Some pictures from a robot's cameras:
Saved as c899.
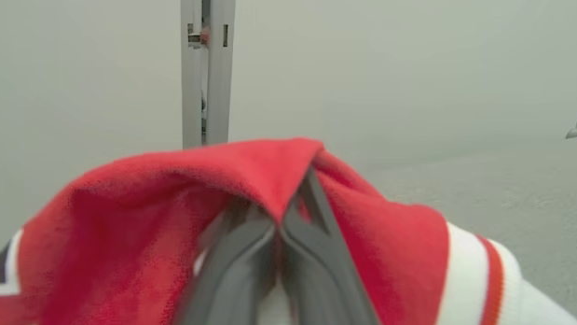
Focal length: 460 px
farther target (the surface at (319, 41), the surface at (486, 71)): the surface at (486, 71)
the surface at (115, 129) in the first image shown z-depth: 0.696 m
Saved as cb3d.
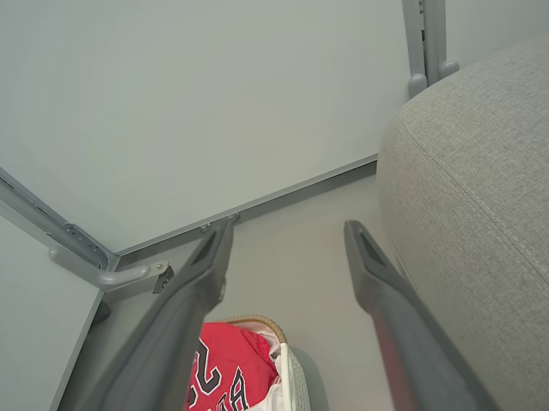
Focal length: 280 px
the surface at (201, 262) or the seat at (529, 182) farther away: the seat at (529, 182)
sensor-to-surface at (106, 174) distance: 0.694 m
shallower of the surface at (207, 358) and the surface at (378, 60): the surface at (207, 358)
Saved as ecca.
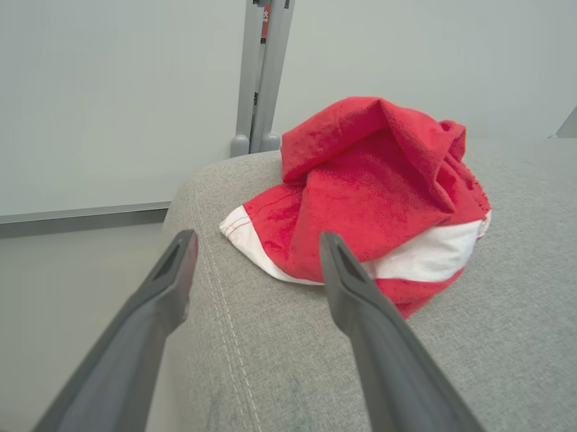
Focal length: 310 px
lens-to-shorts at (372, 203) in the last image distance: 0.202 m
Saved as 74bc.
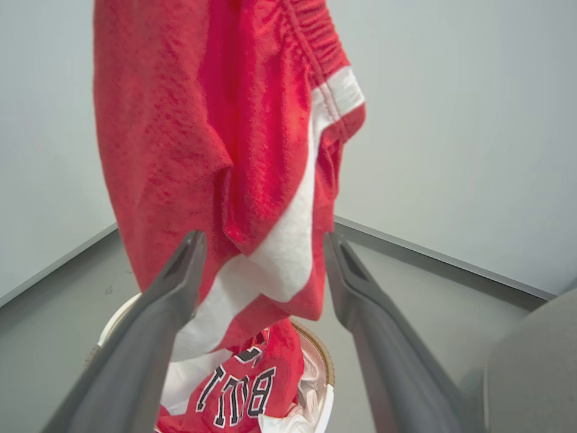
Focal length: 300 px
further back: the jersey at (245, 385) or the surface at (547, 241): the surface at (547, 241)
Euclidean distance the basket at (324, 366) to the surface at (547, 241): 0.511 m
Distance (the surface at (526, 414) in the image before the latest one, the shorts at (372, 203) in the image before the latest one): 0.139 m
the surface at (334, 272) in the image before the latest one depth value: 0.093 m
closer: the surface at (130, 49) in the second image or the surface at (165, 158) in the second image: the surface at (130, 49) in the second image
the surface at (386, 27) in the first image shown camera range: 0.831 m
